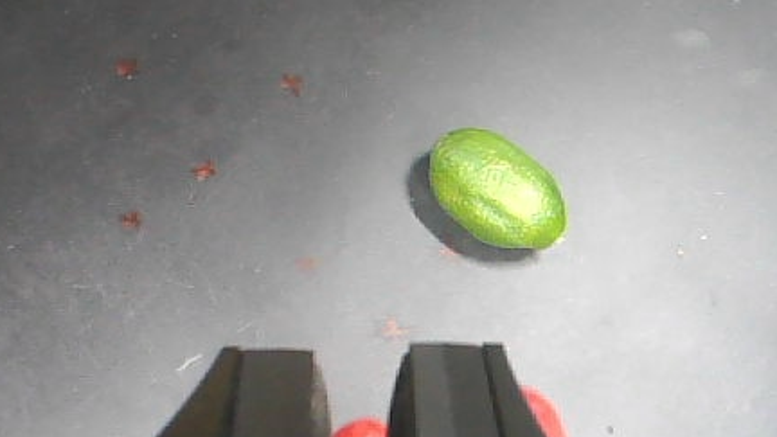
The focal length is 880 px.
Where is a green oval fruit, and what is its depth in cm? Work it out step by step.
Location: (491, 186)
Endpoints: (437, 144), (556, 239)
Size in the image = √((556 − 437)² + (239 − 144)²) = 152 px
Real size ≈ 8.1 cm
Distance from the camera = focal length × real size ÷ size in the image = 880 × 8.1 ÷ 152 = 46.9 cm
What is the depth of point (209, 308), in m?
0.475
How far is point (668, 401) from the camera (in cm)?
48.2
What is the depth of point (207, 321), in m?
0.473
